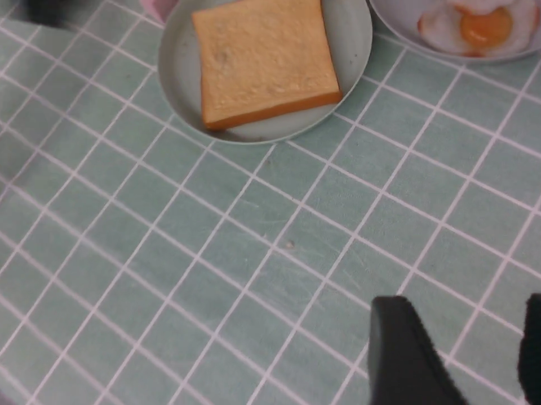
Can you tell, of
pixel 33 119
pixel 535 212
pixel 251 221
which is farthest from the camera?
pixel 33 119

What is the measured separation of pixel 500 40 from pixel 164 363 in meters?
0.36

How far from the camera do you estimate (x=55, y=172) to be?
1.531 feet

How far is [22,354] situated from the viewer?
16.28 inches

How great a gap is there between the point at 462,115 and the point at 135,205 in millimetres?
276

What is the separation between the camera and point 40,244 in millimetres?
445

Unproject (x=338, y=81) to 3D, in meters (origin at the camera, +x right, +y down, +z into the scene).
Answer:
(0.057, -0.101, 0.427)

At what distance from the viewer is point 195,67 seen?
0.47m

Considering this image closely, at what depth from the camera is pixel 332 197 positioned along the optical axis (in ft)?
1.32

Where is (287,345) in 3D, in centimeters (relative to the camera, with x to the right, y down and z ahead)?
(1.2, 10.4, 37.0)

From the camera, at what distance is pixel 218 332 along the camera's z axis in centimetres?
38.4

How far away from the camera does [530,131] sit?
1.264 ft

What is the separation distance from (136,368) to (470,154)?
30.1cm

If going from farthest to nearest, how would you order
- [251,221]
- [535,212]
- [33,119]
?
[33,119] → [251,221] → [535,212]

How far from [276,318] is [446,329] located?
118 mm

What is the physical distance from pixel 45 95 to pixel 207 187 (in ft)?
0.67

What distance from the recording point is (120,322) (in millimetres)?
404

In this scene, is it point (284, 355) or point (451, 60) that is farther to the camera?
point (451, 60)

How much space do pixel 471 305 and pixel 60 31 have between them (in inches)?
18.33

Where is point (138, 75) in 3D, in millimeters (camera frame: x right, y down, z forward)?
(-125, -121, 485)

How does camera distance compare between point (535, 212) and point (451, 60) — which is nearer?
point (535, 212)

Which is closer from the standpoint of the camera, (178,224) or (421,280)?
(421,280)

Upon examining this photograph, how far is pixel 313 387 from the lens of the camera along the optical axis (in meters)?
0.36
